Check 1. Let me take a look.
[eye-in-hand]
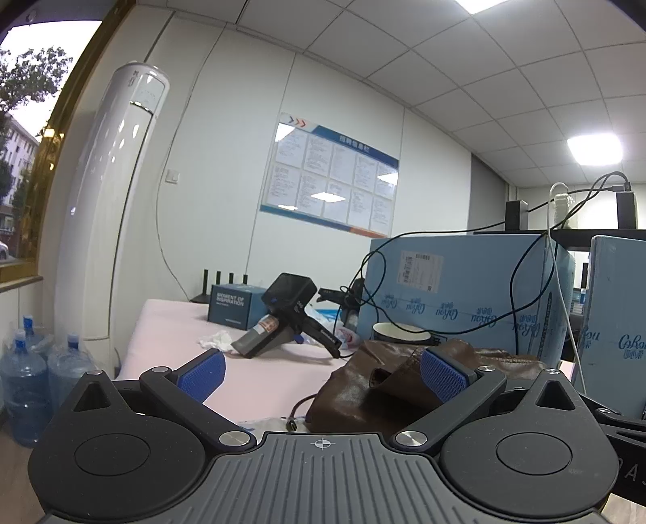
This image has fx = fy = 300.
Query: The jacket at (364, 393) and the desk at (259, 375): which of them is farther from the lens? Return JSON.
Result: {"value": "desk"}
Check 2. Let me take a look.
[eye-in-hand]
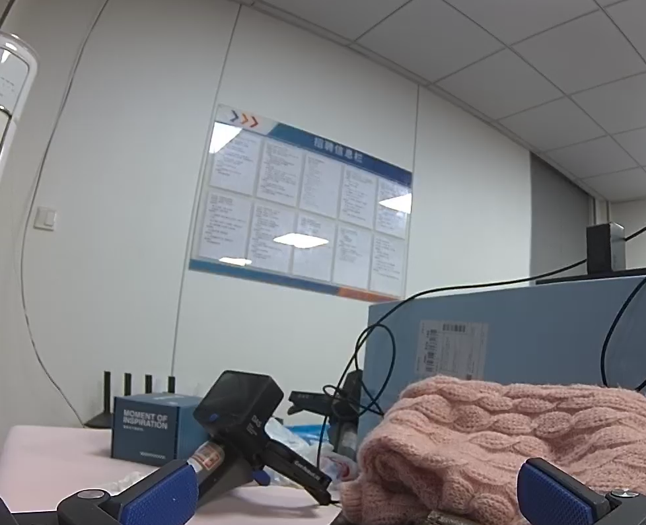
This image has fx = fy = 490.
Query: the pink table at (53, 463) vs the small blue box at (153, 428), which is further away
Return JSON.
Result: {"value": "small blue box"}
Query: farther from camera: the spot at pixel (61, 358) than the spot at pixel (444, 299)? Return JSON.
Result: {"value": true}
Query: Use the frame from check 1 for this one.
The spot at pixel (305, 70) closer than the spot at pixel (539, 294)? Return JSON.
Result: {"value": false}
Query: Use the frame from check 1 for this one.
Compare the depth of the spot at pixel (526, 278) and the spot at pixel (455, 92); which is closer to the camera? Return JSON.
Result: {"value": "spot at pixel (526, 278)"}
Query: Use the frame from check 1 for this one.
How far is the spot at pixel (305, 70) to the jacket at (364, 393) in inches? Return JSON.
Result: {"value_in": 101.2}
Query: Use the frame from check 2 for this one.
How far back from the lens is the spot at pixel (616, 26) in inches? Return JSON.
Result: {"value_in": 77.5}
